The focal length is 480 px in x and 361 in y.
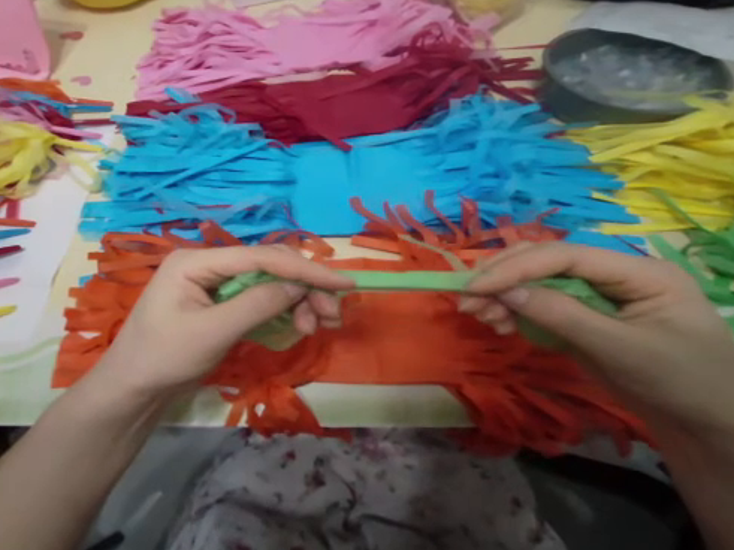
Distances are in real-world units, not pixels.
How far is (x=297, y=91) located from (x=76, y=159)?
26.3cm

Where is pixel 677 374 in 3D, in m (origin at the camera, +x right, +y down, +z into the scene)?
(0.110, 0.043, 0.233)

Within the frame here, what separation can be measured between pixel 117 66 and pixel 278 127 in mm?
303

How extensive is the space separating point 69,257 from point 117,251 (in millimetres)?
55

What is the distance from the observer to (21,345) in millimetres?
357

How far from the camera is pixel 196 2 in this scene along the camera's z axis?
1.760 feet

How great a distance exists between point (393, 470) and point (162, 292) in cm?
39.9

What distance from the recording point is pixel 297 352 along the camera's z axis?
1.211ft

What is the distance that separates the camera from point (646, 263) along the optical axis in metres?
0.229

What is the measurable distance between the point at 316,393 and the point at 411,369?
0.072m

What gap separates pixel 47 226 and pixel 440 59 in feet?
1.504

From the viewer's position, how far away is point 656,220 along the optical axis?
0.495 m

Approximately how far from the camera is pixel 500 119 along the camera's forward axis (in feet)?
1.448

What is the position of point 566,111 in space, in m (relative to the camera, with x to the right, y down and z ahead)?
(0.202, -0.223, 0.511)

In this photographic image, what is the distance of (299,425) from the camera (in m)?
0.373

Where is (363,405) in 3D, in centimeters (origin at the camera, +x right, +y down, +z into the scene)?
(-0.8, 11.6, 38.9)

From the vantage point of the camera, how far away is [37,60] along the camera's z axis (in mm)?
432

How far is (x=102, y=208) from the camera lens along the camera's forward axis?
1.341ft
